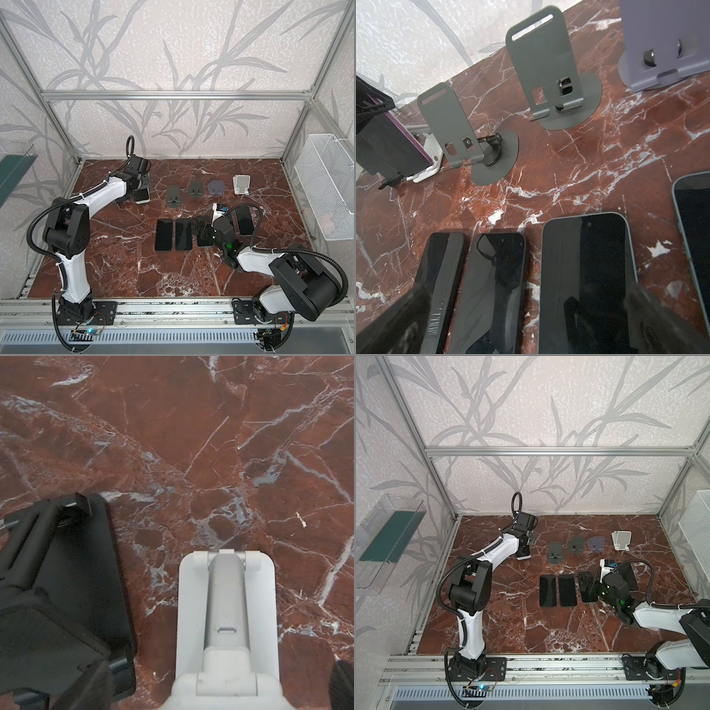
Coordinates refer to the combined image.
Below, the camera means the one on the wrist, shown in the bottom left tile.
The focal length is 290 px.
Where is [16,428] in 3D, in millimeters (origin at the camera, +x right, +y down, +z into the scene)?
(-129, -82, 257)

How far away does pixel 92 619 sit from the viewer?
8.25 inches

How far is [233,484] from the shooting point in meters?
0.215

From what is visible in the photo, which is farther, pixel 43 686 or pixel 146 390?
pixel 146 390

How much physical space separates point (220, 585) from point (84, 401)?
0.190 metres

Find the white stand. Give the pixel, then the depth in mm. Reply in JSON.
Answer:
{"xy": [227, 596], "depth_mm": 153}

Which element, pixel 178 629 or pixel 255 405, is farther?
pixel 255 405

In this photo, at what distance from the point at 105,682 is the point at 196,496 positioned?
0.480ft

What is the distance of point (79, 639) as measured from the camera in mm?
145

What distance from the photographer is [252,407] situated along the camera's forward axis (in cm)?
22.5

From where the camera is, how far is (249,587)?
0.623 ft

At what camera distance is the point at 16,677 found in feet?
0.528

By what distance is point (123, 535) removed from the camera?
0.223 m

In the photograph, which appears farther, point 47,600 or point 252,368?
point 252,368

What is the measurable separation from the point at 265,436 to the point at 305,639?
14.4 centimetres

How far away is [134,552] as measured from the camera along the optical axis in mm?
219

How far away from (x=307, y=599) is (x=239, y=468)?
0.339ft

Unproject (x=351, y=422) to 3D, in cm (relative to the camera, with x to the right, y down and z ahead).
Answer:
(14.2, -8.4, 20.8)
